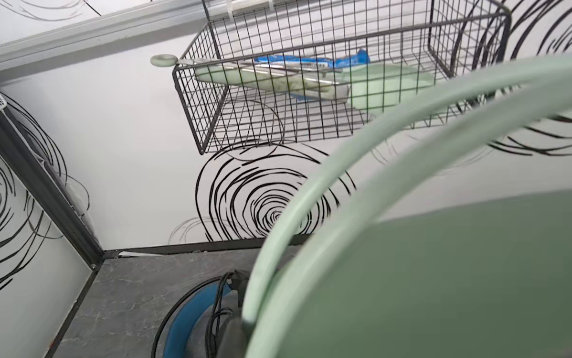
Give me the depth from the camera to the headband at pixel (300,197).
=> approximately 64 millimetres
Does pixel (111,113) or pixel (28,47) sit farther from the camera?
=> pixel (111,113)
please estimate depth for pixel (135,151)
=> approximately 567 millimetres
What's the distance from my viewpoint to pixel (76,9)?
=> approximately 411 millimetres
